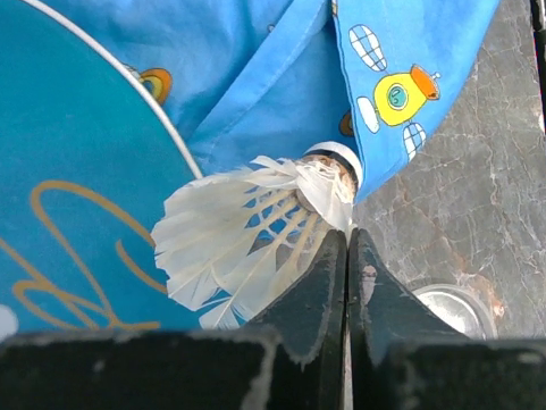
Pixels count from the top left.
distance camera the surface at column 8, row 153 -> About 211 millimeters.
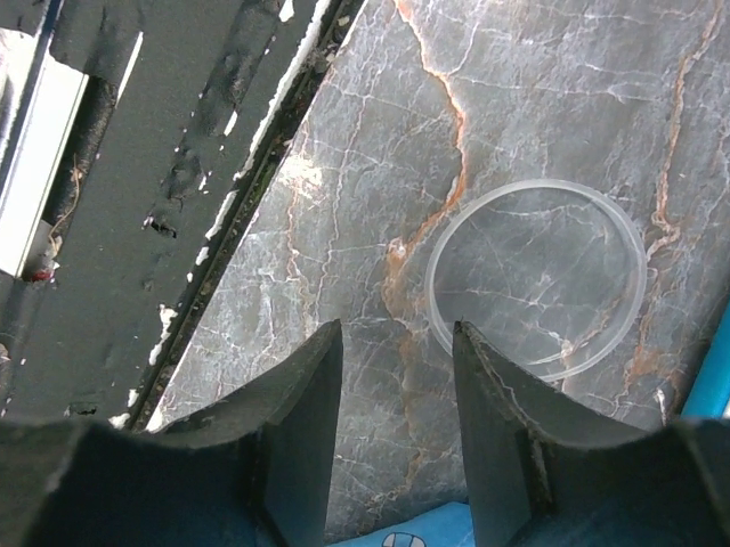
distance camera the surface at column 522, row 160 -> About 139 millimeters.
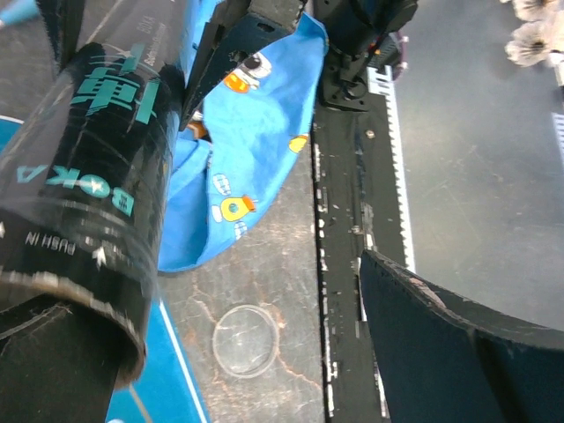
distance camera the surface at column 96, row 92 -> About 150 millimeters.
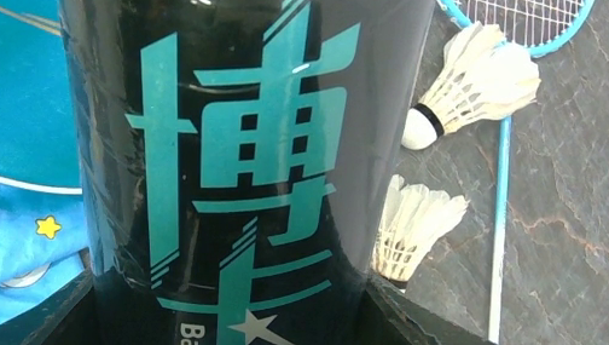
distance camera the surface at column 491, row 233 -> About 401 millimeters.
